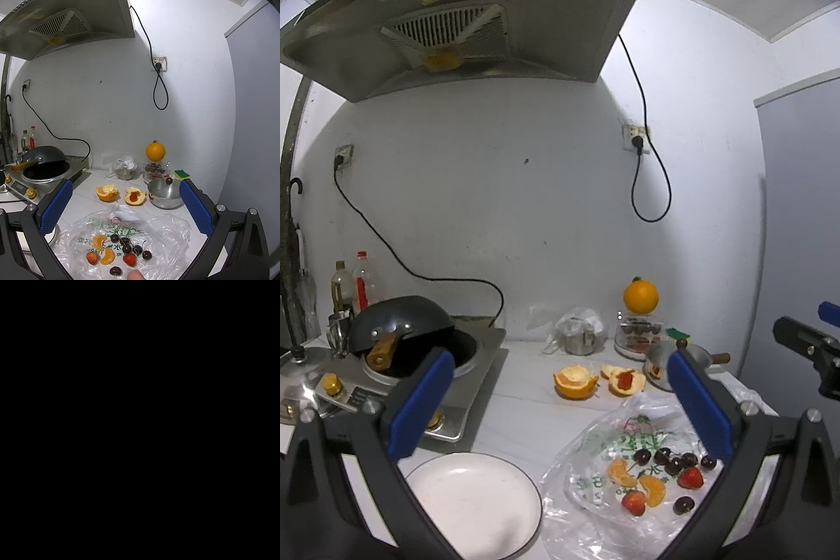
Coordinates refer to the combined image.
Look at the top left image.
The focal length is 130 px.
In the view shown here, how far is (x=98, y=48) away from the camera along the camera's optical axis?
0.651 meters

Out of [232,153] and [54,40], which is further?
[232,153]

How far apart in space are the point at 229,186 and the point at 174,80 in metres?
0.644

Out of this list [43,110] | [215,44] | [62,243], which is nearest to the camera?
[62,243]

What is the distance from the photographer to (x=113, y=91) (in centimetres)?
70.3

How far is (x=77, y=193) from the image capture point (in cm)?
51.8

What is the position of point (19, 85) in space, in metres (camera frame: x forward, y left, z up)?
(0.705, 1.016, 0.483)

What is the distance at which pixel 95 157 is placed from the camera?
30.78 inches

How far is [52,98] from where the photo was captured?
722 mm

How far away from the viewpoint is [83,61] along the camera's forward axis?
670mm

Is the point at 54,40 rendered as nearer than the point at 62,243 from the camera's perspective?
No

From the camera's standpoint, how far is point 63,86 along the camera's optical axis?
2.312 feet

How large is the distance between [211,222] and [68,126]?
86.2cm

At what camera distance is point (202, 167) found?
75.7cm

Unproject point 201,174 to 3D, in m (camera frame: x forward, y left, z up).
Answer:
(0.766, -0.398, -0.215)

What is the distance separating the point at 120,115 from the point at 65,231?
0.618 meters

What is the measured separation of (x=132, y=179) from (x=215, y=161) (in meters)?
0.534
